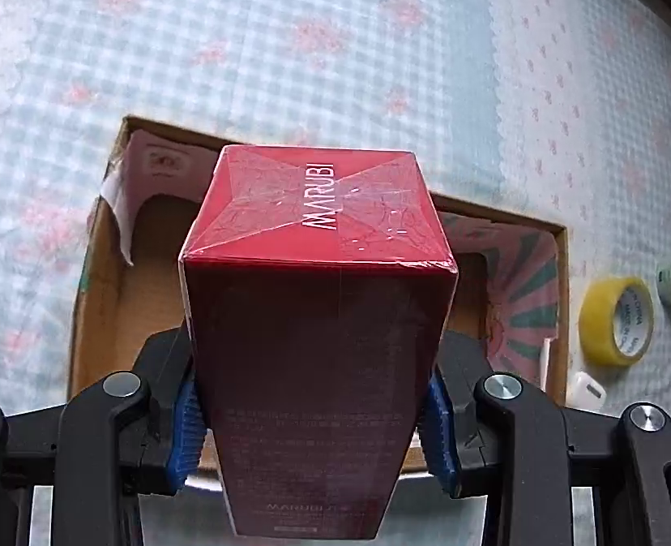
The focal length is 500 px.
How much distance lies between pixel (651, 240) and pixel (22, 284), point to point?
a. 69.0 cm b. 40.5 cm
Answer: a
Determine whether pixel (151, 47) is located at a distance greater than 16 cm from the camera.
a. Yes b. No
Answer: a
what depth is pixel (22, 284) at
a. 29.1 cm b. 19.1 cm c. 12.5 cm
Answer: a
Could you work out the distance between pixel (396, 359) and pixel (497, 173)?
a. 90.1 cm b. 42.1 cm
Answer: b
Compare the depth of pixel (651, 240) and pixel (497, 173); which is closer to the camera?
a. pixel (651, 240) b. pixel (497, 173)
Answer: b
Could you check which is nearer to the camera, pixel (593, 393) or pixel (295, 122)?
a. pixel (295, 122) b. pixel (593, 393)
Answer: a
